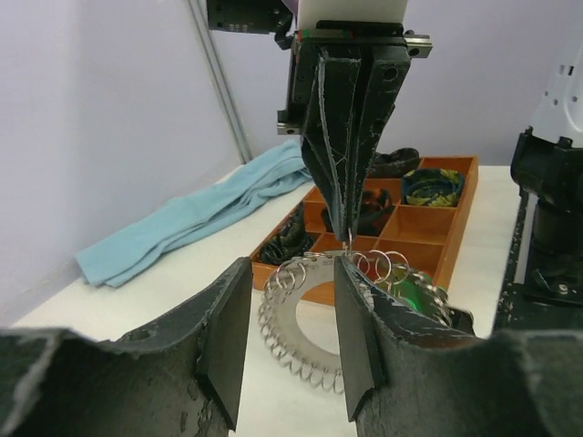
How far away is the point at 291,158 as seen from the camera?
76.9 centimetres

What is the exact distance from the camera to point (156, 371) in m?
0.05

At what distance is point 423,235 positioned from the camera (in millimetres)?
517

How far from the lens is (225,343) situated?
89 mm

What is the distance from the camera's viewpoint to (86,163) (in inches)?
27.91

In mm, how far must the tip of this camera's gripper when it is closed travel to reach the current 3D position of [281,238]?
345

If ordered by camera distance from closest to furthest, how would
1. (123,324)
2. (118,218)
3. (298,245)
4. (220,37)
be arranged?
(298,245), (123,324), (118,218), (220,37)

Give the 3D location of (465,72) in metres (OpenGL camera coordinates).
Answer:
(0.310, 0.268, -0.648)

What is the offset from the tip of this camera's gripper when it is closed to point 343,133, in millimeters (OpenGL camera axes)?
(31, 70, -66)

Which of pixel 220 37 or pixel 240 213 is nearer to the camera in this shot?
pixel 240 213

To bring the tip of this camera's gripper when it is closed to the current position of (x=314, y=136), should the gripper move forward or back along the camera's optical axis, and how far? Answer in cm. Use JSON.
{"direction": "forward", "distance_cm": 10.0}

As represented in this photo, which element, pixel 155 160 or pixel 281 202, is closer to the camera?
pixel 281 202

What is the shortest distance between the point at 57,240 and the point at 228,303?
2.401 ft

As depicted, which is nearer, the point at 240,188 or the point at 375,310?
the point at 375,310

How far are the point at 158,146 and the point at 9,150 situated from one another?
291 millimetres

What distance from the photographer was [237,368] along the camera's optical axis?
4.22 inches

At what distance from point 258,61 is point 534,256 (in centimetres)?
73.0

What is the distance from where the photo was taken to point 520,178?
39.1 cm

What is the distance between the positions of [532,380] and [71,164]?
0.81m

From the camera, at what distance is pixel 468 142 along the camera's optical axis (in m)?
0.71

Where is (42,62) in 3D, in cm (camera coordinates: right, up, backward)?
(-46.0, 28.1, -63.5)

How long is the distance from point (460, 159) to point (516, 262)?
0.23 m

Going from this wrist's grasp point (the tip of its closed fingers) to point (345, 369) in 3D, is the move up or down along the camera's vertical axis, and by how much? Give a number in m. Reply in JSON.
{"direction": "down", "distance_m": 0.028}

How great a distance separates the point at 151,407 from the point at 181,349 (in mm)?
11

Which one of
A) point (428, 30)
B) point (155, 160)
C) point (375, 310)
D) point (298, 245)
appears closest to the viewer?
point (375, 310)

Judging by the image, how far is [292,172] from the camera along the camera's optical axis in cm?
76.9

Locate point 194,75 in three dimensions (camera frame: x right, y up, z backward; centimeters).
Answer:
(-26.1, 36.3, -89.9)
